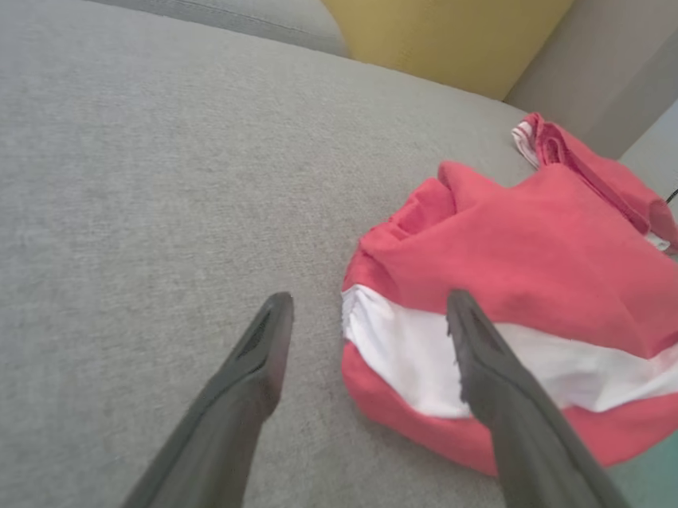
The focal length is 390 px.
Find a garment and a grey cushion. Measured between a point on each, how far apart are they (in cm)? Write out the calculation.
Garment: at (631, 338), depth ≈ 16.1 cm
Grey cushion: at (256, 0), depth ≈ 48.6 cm
Gap in the image plane ≈ 44.8 cm
Depth gap = 48.6 − 16.1 = 32.5 cm
Total distance = √(gap in the image plane² + depth gap²) = √(44.8² + 32.5²) = 55.3 cm
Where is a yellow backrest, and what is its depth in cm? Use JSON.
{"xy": [450, 24], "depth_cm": 56.0}
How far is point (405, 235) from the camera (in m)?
0.158
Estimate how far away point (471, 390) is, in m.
0.085
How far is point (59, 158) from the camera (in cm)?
15.5
